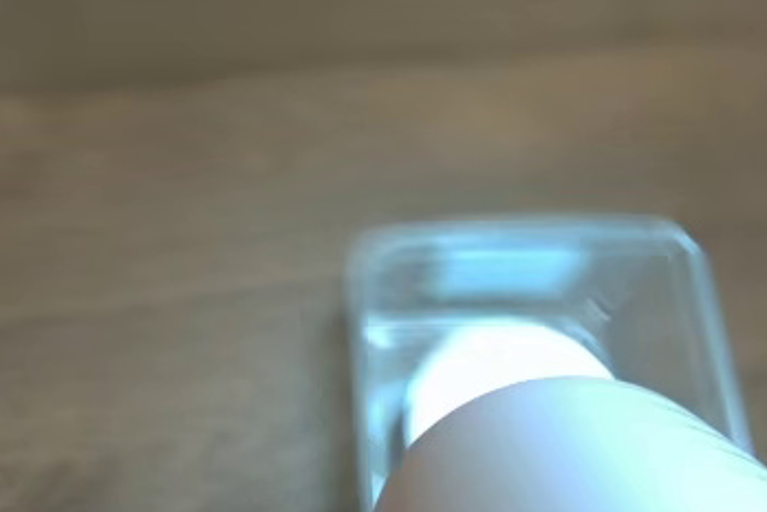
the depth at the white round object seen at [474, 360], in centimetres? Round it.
39 cm.
